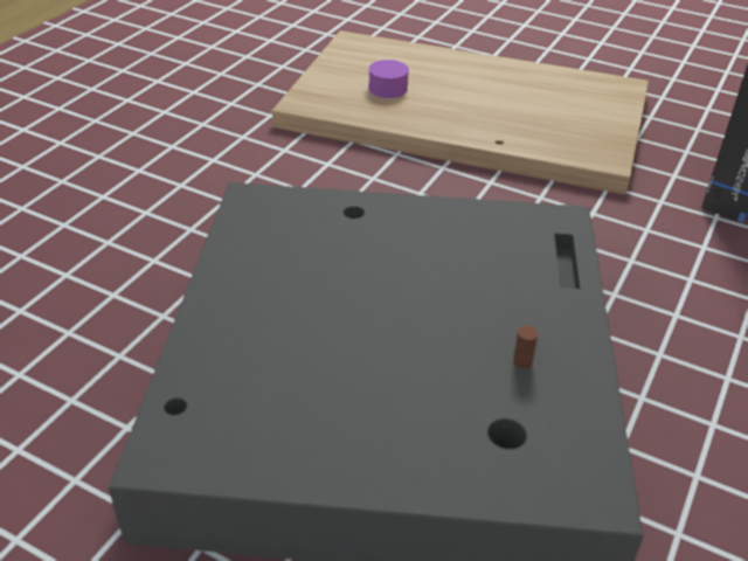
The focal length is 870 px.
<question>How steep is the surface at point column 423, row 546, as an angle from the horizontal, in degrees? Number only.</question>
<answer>90</answer>
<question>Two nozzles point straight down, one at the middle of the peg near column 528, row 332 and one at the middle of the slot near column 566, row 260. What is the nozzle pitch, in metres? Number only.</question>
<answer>0.06</answer>
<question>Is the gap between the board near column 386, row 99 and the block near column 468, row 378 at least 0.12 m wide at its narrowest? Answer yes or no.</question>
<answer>No</answer>
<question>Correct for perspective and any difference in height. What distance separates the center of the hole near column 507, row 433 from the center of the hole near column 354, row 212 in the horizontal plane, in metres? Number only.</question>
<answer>0.12</answer>
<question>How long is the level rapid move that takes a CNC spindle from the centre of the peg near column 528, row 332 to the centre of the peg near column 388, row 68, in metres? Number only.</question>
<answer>0.22</answer>
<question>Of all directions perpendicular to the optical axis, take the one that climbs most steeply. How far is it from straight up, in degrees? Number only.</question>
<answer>40</answer>
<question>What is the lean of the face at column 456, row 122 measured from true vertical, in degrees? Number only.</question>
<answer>90</answer>
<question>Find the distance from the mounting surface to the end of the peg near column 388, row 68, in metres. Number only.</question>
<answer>0.01</answer>
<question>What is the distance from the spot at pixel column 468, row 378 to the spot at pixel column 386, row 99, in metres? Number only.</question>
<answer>0.22</answer>
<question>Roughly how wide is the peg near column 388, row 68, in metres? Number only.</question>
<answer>0.02</answer>
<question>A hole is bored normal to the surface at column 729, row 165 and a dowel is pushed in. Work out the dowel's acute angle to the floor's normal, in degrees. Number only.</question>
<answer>90</answer>
